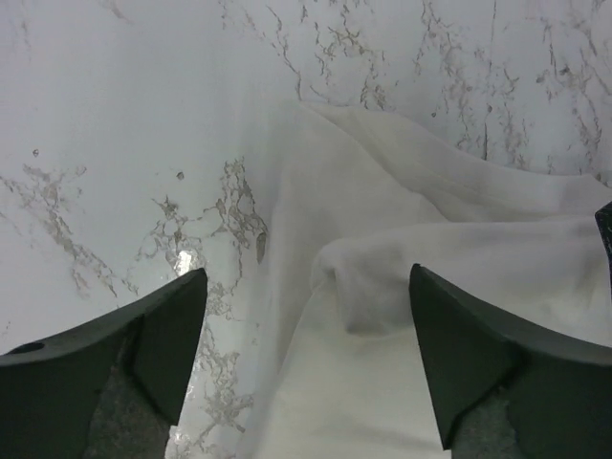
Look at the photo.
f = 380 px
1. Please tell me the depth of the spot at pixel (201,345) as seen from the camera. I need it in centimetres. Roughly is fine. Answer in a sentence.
From the viewpoint of this photo, the spot at pixel (201,345) is 22 centimetres away.
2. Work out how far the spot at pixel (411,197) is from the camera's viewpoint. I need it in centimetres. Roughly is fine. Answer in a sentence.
The z-distance from the camera to the spot at pixel (411,197) is 22 centimetres.
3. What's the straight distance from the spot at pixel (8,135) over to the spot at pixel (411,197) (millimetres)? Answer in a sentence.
A straight line from the spot at pixel (8,135) to the spot at pixel (411,197) would be 230 millimetres long.
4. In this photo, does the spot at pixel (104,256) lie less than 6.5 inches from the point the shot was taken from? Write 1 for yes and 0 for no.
0
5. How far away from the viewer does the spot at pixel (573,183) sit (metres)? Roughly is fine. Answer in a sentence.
Looking through the camera, the spot at pixel (573,183) is about 0.23 metres away.
